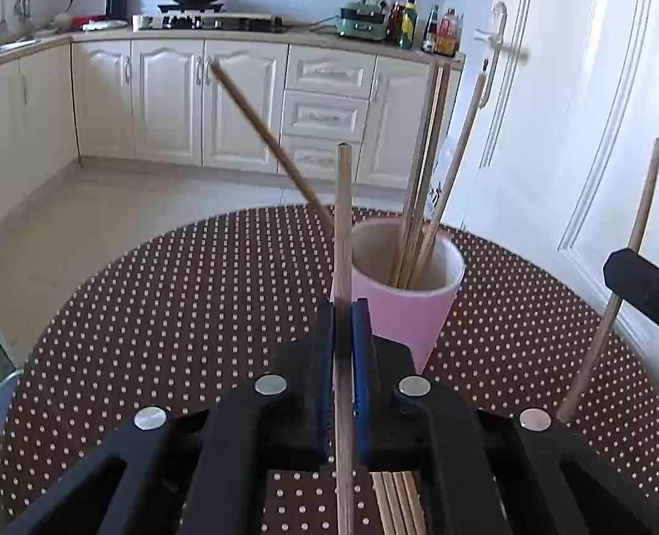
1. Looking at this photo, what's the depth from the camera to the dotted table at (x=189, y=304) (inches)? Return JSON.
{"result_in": 12.7}
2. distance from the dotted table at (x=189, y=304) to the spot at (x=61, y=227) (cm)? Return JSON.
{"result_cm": 156.1}
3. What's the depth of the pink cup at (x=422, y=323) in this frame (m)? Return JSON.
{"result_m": 0.223}
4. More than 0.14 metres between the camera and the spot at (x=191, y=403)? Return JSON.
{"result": true}
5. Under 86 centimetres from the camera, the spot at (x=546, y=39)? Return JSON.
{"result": true}
